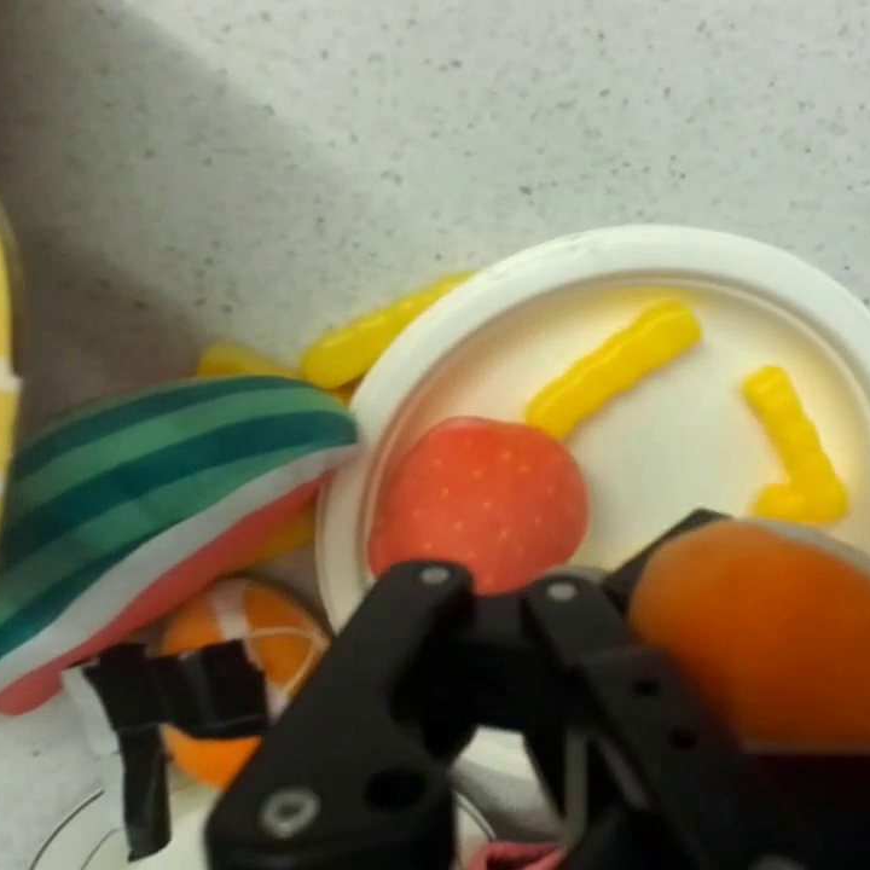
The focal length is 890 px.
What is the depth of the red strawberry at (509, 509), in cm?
22.6
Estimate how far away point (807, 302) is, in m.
0.231
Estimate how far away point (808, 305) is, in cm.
23.1
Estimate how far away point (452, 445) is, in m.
0.218
